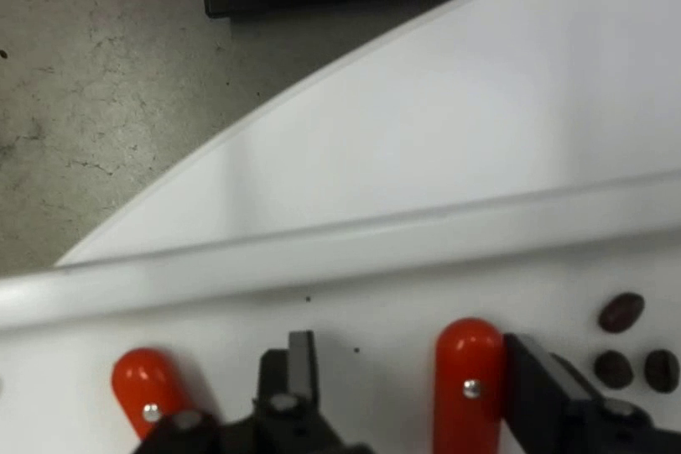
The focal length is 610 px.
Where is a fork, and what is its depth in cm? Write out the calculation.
Location: (468, 435)
Opposite edges: (433, 412), (502, 416)
Size in pixels = √((502 − 433)² + (416 − 412)²) = 69 px
True size ≈ 1.8 cm
Depth = focal length × true size ÷ size in pixels = 610 × 1.8 ÷ 69 = 15.9 cm
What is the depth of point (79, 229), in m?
0.95
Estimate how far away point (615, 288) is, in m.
0.16
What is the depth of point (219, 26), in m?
0.88
